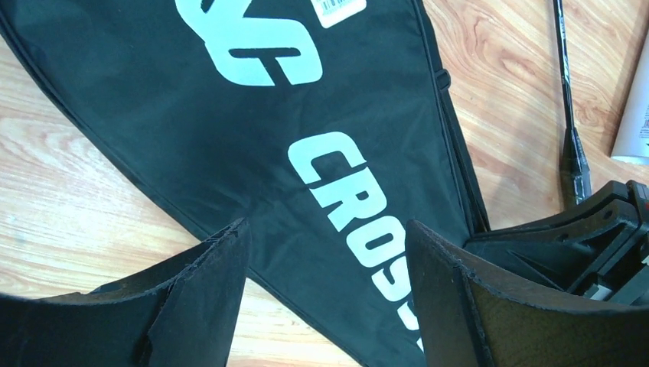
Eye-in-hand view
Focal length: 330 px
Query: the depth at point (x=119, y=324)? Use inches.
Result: Point (x=119, y=324) sits about 2.2 inches away.
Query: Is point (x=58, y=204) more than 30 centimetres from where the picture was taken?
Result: no
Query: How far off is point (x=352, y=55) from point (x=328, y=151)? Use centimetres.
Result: 7.0 centimetres
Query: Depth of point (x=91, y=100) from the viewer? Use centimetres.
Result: It's 18.5 centimetres away.
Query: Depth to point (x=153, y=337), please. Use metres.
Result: 0.066 metres.
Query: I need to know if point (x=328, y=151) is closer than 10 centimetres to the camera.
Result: no
